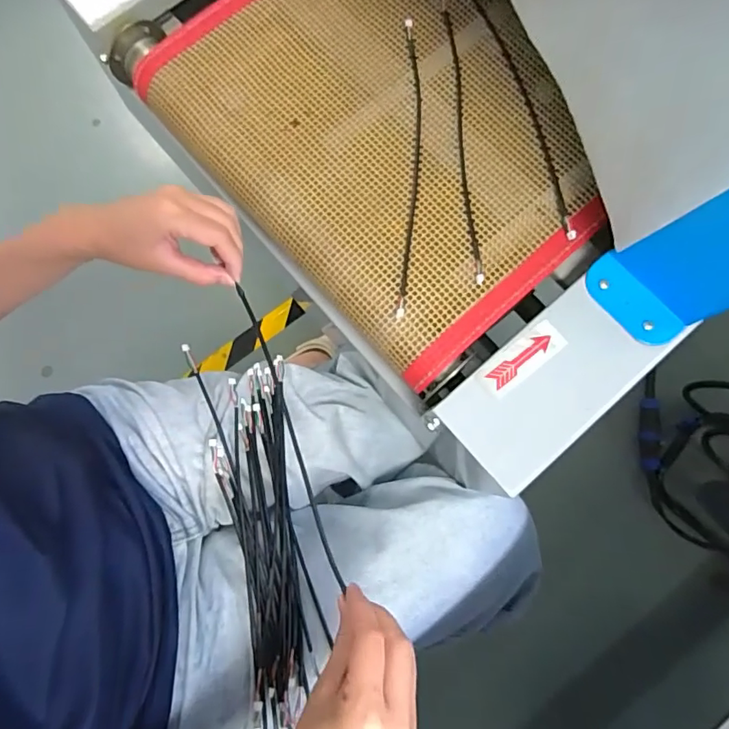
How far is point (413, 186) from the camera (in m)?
0.431
